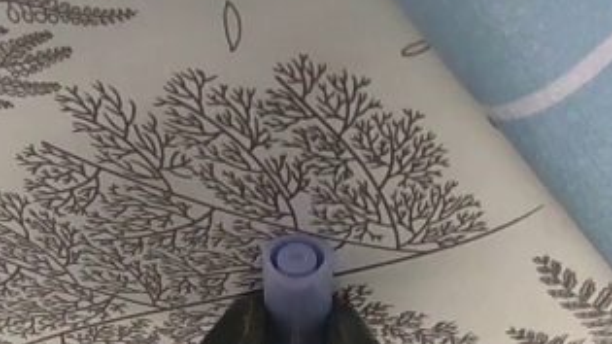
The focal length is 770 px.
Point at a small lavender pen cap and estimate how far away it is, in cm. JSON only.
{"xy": [300, 284], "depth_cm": 12.9}
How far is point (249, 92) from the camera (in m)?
0.111
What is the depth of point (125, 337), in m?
0.160
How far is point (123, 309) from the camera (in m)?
0.153
